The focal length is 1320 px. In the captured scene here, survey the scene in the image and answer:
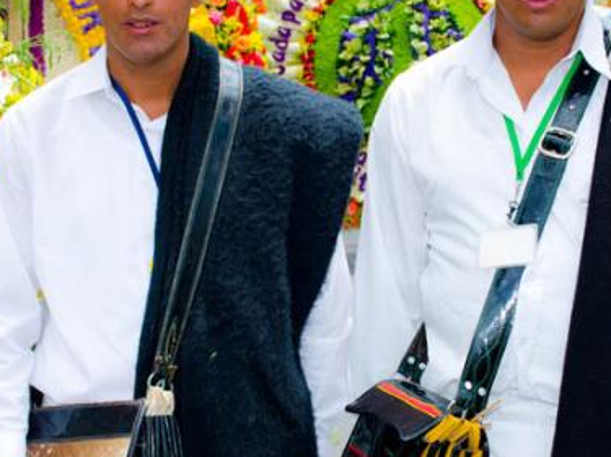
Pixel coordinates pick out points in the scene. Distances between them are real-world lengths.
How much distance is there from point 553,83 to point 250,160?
1.78 ft

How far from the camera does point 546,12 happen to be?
2211 mm

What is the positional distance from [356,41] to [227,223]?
5.78m

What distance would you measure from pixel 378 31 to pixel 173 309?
231 inches

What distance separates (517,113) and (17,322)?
92 cm

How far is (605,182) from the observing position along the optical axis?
213 cm

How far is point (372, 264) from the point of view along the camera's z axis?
93.0 inches

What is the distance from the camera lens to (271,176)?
7.27ft

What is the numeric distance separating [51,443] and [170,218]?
0.42 metres

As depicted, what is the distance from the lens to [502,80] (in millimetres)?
2291

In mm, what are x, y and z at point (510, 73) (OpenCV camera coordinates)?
(360, -272, 2314)

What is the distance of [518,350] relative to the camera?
7.13ft

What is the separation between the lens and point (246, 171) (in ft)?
7.27

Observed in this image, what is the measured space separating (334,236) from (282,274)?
0.39 ft

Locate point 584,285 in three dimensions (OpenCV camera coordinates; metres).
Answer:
(0.45, 0.09, 2.11)

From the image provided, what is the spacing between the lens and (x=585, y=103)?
222 centimetres

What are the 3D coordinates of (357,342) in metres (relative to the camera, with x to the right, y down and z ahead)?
(0.09, 0.21, 2.39)

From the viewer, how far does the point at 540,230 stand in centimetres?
217
